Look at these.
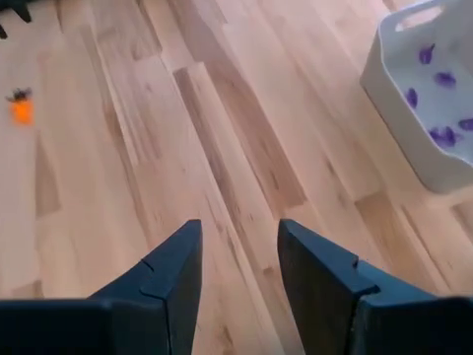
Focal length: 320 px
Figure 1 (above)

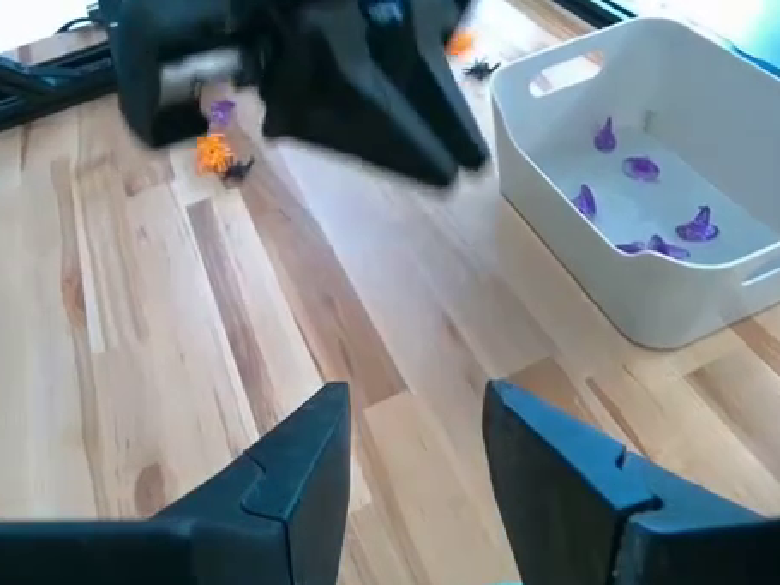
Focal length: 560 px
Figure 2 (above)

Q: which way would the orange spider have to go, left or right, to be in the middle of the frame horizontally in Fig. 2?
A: right
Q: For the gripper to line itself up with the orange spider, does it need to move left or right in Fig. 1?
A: left
